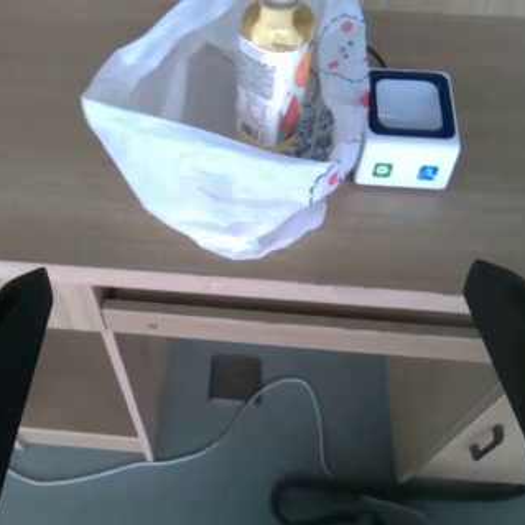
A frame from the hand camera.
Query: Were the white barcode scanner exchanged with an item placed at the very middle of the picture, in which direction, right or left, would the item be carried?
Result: Right
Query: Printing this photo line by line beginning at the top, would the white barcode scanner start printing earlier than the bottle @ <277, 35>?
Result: No
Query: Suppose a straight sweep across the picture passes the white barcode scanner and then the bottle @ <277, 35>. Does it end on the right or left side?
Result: Left
